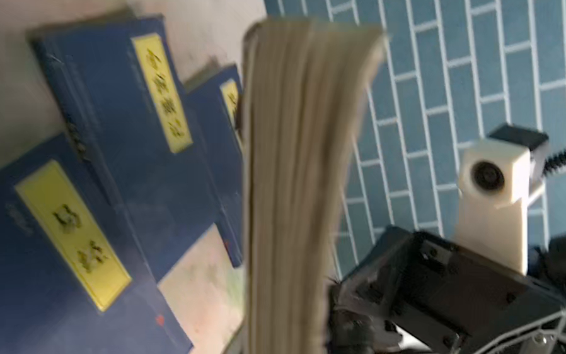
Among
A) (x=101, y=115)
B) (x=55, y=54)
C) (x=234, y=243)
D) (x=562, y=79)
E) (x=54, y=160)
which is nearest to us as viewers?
(x=54, y=160)

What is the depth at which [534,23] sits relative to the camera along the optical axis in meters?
0.65

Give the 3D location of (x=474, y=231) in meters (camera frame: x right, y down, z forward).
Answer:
(0.118, 0.033, 0.264)

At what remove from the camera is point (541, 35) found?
65.4cm

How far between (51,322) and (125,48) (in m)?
0.20

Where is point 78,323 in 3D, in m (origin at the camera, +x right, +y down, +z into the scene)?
(-0.129, 0.086, 0.256)

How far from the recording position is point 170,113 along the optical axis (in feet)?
1.25

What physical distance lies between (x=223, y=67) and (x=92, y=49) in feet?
0.74

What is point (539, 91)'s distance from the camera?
2.208ft

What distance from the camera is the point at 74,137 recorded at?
0.967 feet

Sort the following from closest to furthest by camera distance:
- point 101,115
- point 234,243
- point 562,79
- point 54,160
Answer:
point 54,160, point 101,115, point 234,243, point 562,79

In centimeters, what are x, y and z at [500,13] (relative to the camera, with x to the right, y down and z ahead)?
(32.1, -22.3, 66.3)

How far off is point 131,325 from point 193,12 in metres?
0.33

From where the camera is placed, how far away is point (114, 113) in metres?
0.32

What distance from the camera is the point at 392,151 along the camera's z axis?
76.5 centimetres

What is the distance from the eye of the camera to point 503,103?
0.69 m

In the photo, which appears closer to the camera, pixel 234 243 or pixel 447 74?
pixel 234 243

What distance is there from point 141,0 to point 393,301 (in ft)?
1.07

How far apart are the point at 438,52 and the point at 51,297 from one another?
0.65 metres

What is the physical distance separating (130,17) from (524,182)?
328 mm

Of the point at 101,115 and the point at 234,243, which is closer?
the point at 101,115

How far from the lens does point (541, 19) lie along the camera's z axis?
0.65 meters
